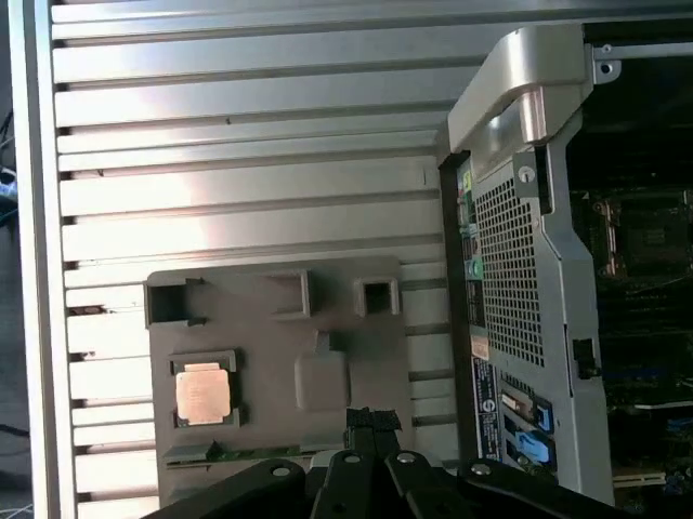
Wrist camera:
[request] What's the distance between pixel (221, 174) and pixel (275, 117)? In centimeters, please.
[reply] Straight-line distance, pixel (221, 174) to pixel (275, 117): 7 cm.
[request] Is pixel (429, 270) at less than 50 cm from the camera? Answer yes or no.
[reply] yes
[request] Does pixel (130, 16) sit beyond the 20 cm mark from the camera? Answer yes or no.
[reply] yes
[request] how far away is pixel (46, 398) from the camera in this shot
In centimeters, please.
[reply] Pixel (46, 398) is at a depth of 36 cm.
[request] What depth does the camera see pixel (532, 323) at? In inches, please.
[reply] Pixel (532, 323) has a depth from the camera of 10 in.
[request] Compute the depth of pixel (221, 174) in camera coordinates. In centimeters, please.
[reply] In camera coordinates, pixel (221, 174) has a depth of 37 cm.
